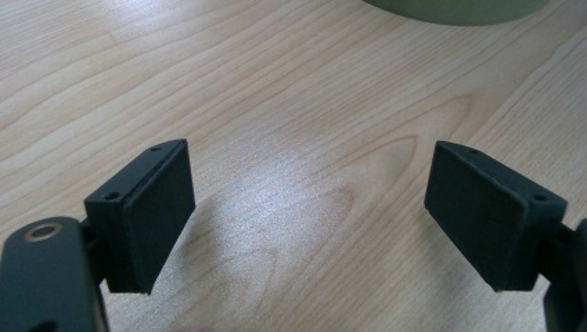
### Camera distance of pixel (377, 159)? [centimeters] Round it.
12 cm

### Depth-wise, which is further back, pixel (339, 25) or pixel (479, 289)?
pixel (339, 25)

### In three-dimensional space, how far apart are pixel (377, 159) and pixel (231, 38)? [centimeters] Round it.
10 cm

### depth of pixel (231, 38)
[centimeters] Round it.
15 cm

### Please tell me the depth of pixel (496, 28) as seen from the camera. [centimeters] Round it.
17 cm

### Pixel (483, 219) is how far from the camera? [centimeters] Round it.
8 cm

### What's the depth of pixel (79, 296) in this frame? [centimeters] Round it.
5 cm

